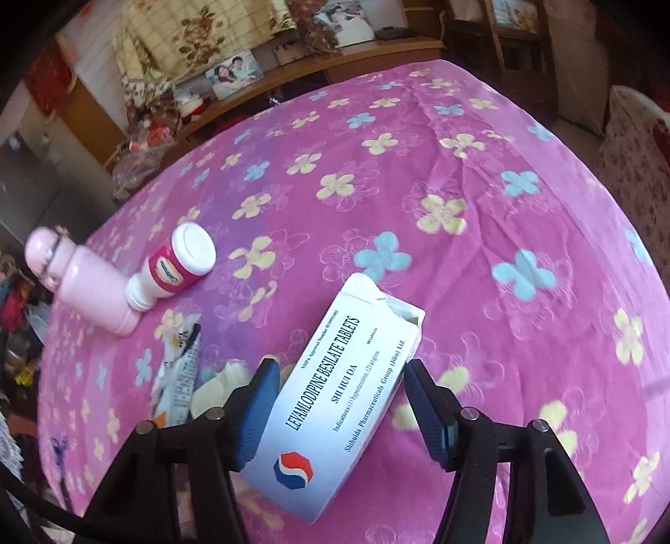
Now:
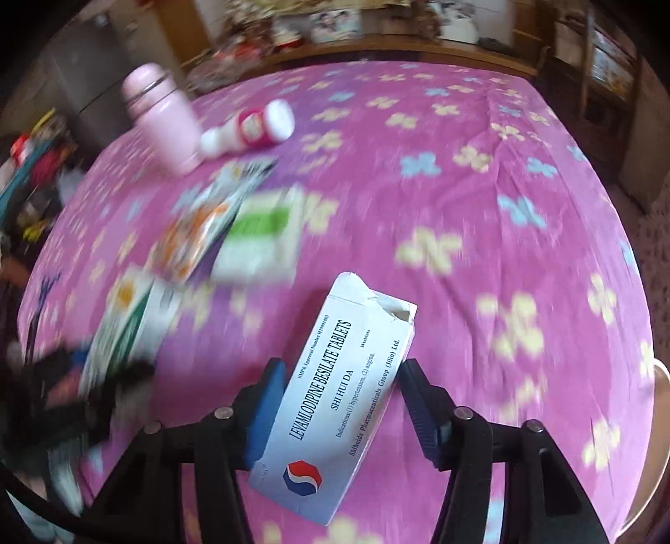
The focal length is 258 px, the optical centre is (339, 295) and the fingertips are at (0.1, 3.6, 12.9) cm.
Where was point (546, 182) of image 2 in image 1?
[533, 203]
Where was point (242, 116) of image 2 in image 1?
[153, 261]
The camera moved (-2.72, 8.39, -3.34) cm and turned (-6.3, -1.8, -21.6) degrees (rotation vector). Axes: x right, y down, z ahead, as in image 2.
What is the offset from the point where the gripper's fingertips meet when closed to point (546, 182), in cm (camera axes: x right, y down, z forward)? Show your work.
Same point in image 1: (533, 203)
Lens distortion: too large to triangulate
Estimated depth ≈ 17.0 cm
Right of the camera ≈ 19.9 cm
Down from the camera ≈ -10.9 cm
Offset = (right, down, depth) − fingertips = (19.9, -10.9, 17.0) − (0.1, 3.6, 12.9) = (19.8, -14.5, 4.1) cm
Between the fingers? no
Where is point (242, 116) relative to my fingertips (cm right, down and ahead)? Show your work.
Same point in image 1: (153, 261)
Lens distortion: too large to triangulate
Estimated depth ≈ 21.1 cm
Right of the camera ≈ -10.3 cm
Down from the camera ≈ -19.0 cm
Offset = (right, down, depth) − fingertips = (-10.3, -19.0, 21.1) − (0.1, 3.6, 12.9) = (-10.4, -22.6, 8.2) cm
Between the fingers? no
